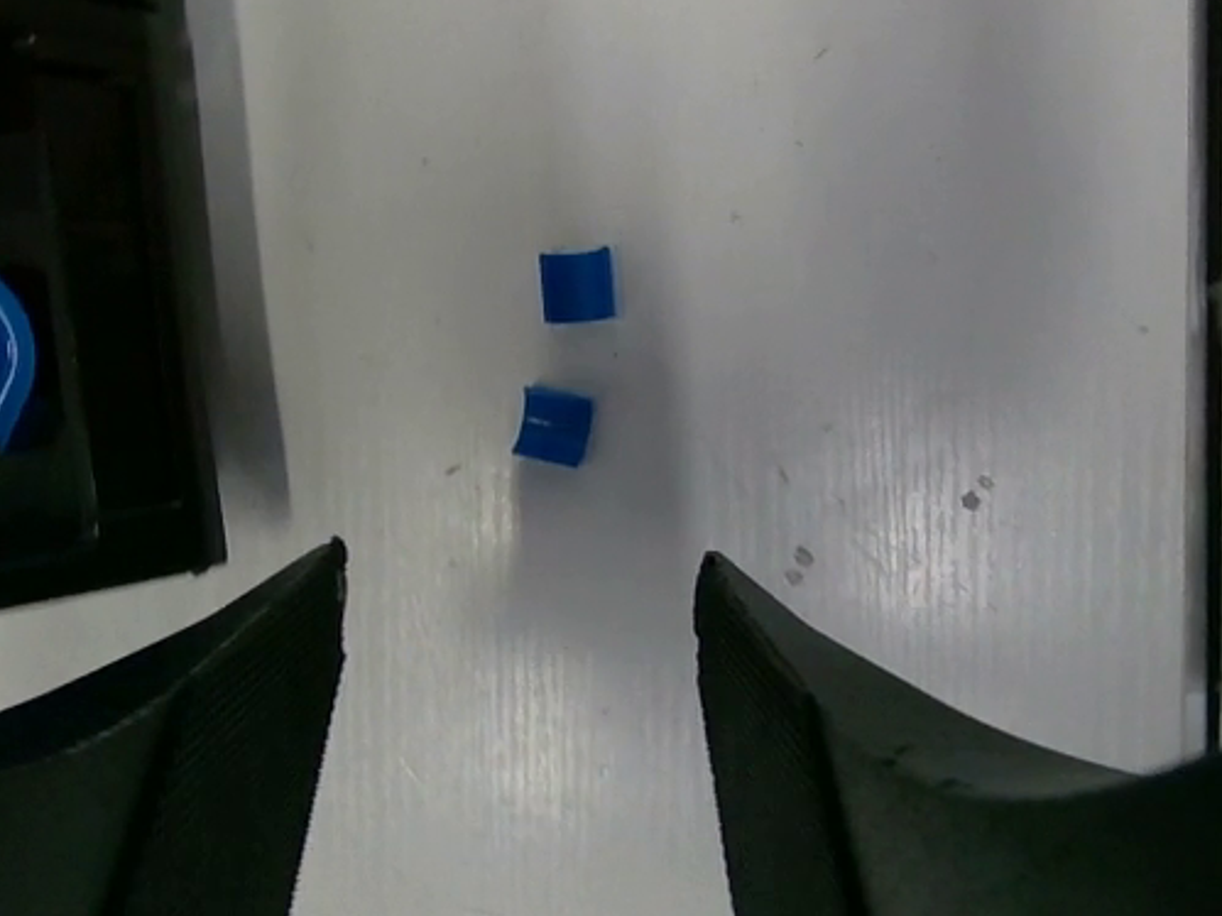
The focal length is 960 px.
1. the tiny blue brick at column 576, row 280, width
Approximately 1.6 centimeters.
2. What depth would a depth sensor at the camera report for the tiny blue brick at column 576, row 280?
Approximately 21.9 centimeters.
